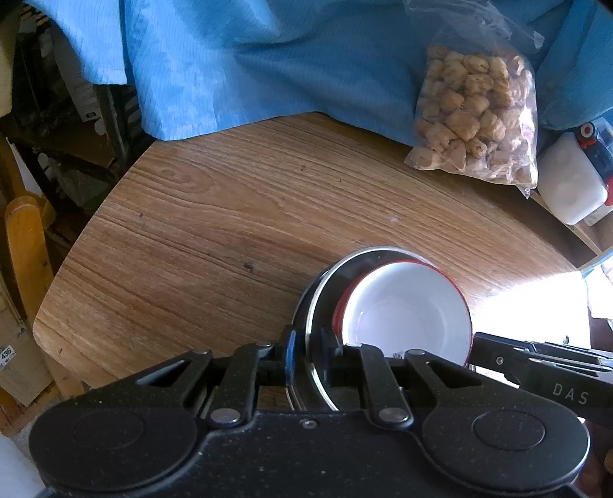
Q: Depth estimate for the steel bowl at column 325, row 291, please. Round it. Tell me briefly.
A: 16 cm.
Q: Is the wooden table at column 214, row 214 located more distant from the camera compared to the point at column 504, row 219? Reply YES or NO.
A: NO
Q: Is the gap between the camera and the point at column 292, row 451 smaller than 2 cm? Reply YES or NO.
A: NO
Q: Please verify whether the lens is less than 10 cm from the point at column 394, row 197. Reply YES or NO.
A: NO
